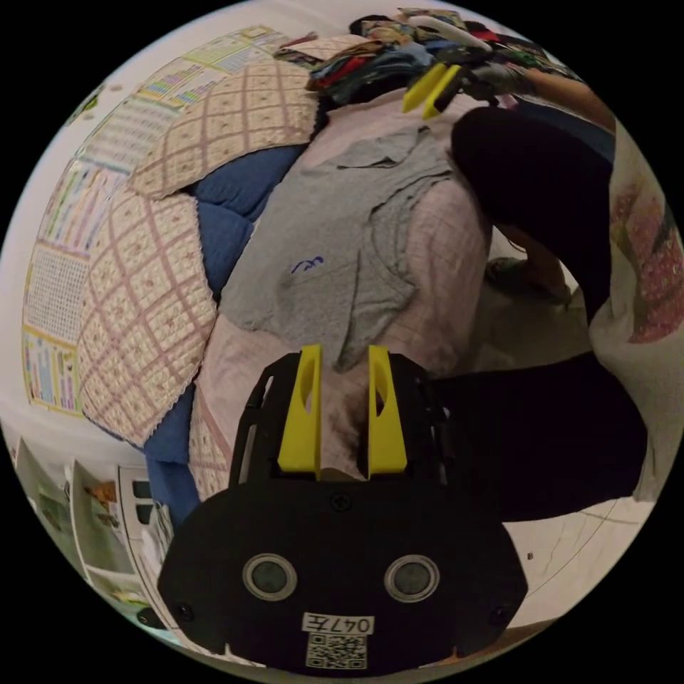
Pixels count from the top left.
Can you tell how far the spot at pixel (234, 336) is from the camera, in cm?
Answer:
I'd estimate 48.7 cm.
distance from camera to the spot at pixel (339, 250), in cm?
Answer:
Roughly 31.9 cm.
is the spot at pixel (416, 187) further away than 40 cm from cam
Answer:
Nope
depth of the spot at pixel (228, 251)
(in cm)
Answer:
Somewhere near 60.9 cm.
